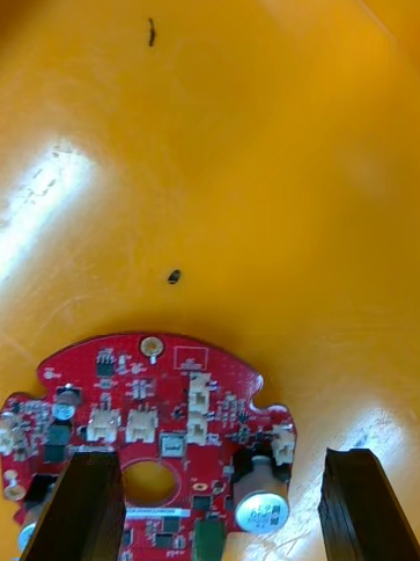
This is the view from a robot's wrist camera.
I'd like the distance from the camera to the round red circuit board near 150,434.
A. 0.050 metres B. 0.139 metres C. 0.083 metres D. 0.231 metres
B
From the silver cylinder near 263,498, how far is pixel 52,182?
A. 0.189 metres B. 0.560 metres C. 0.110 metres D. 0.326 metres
C
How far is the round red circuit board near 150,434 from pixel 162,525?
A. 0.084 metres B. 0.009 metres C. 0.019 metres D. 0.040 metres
D
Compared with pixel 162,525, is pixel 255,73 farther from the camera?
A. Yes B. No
B
